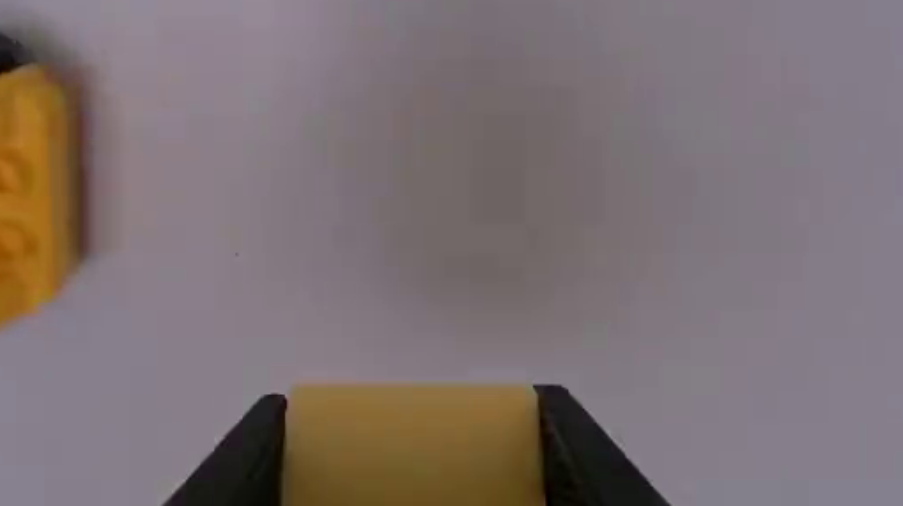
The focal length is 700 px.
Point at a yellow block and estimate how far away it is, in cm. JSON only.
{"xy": [409, 482], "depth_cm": 7.9}
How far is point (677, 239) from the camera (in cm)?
15.7
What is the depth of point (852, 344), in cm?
16.7
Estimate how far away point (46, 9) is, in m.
0.142
